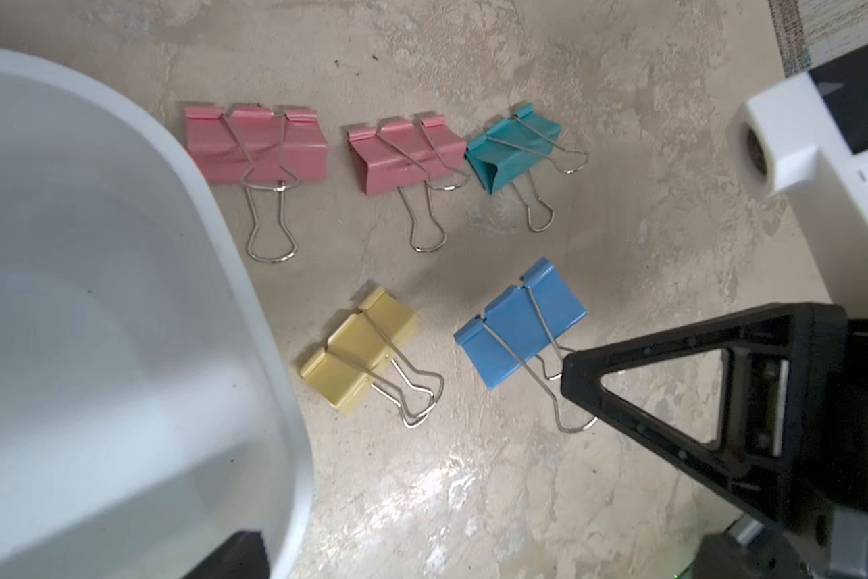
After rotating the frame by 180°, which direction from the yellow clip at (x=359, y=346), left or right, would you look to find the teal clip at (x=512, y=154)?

left

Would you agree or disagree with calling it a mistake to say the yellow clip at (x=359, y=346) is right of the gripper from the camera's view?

agree

